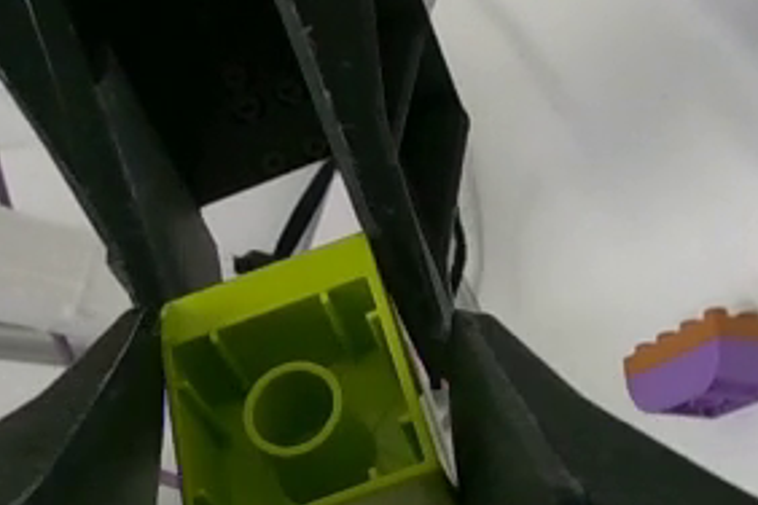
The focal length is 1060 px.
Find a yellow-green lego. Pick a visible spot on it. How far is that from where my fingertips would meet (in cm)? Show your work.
Where the fingertips would meet: pixel (311, 330), depth: about 14.9 cm
Yellow-green lego: pixel (315, 487), depth: about 13.1 cm
Ahead = object depth - fingertip depth = 13.1 - 14.9 = -1.8 cm
Right of the fingertips: about 0.1 cm
Down from the fingertips: about 1.7 cm
Straight-line distance = sqrt(ahead^2 + right^2 + down^2) = sqrt((-1.8)^2 + 0.1^2 + 1.7^2) = 2.5 cm
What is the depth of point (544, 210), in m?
0.62
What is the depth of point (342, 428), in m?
0.13
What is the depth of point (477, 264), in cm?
69.2
